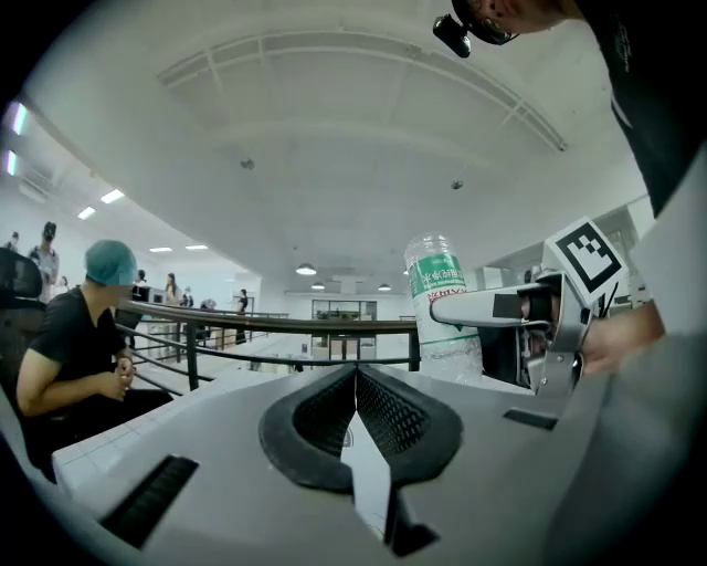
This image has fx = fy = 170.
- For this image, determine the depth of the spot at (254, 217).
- 3.44 m.
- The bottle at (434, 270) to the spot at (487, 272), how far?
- 5.45 m.
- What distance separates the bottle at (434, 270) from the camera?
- 0.17 m.
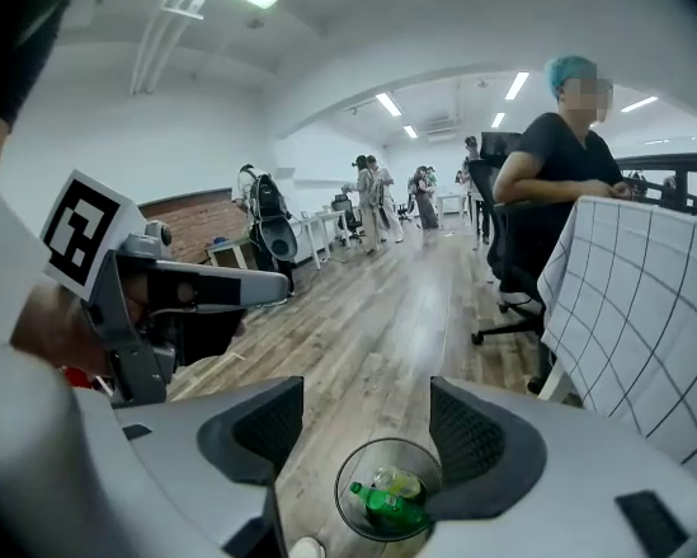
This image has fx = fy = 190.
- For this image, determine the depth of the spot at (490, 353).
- 0.77 m.
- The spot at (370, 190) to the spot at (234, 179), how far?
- 1.96 m.
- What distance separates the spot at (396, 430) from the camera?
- 0.58 m.
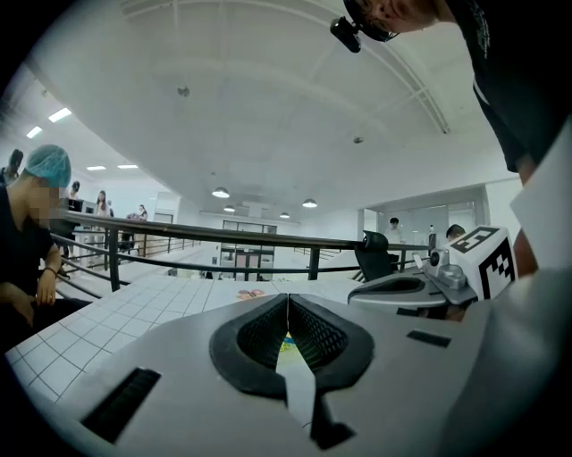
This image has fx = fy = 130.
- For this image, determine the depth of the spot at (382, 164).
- 3.26 m.
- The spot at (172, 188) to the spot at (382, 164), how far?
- 6.32 m.
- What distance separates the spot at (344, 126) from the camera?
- 2.46 m.
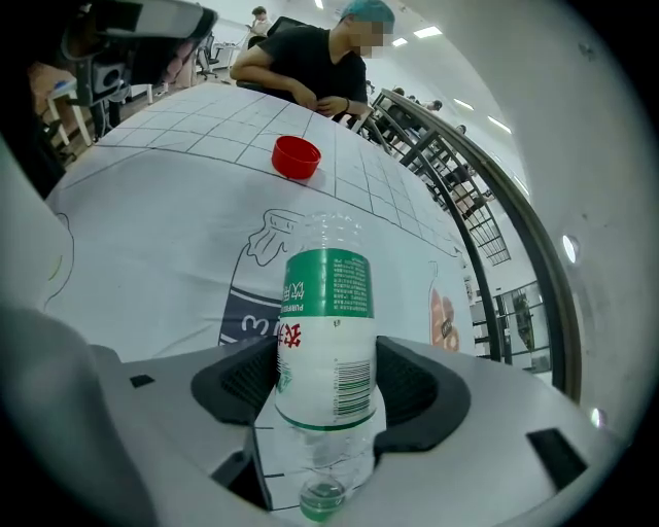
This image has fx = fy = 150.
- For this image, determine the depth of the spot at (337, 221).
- 0.10 m.
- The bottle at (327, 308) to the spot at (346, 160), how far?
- 0.30 m.
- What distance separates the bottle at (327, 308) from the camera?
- 0.07 m.
